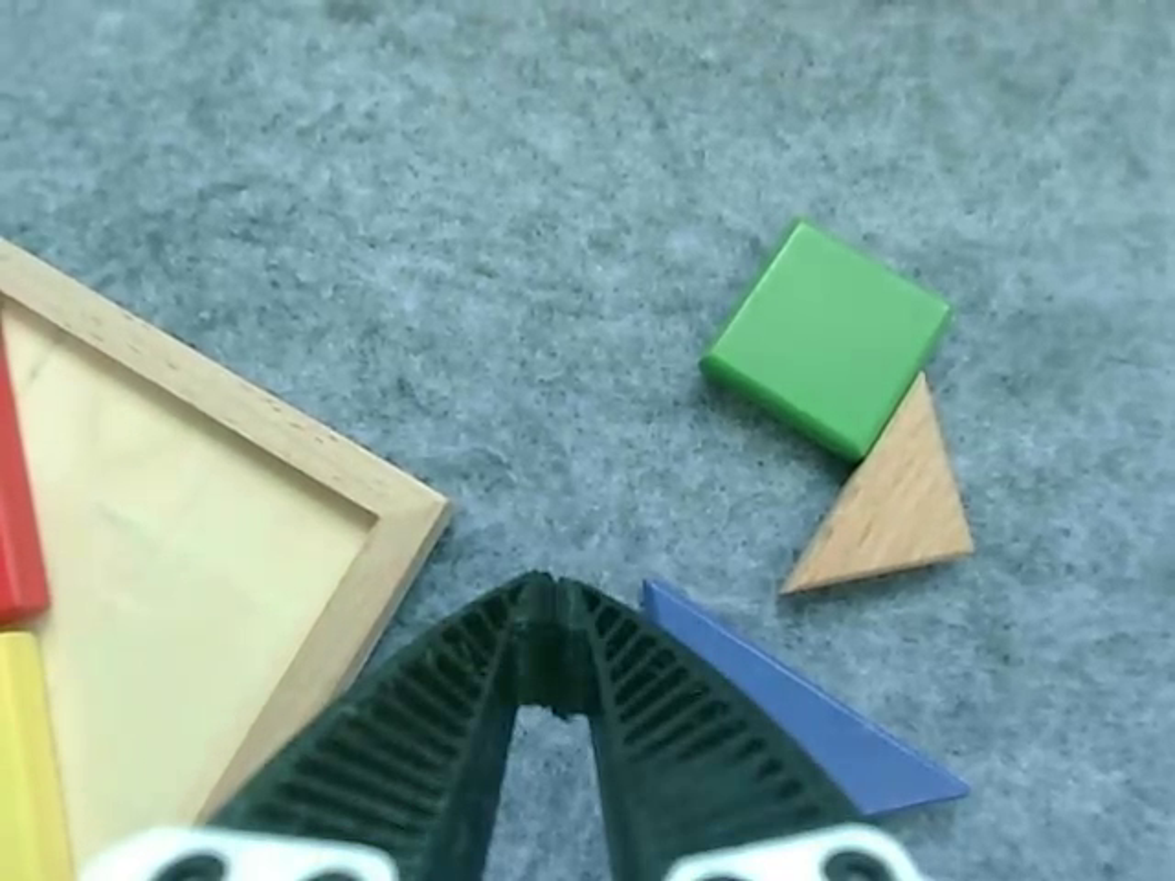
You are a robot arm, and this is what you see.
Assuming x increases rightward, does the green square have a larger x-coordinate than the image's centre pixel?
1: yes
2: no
1
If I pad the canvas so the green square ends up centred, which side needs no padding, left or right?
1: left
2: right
1
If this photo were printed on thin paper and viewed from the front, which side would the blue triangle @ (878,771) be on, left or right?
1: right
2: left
1
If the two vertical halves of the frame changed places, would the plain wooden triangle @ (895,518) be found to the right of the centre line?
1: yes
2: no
2
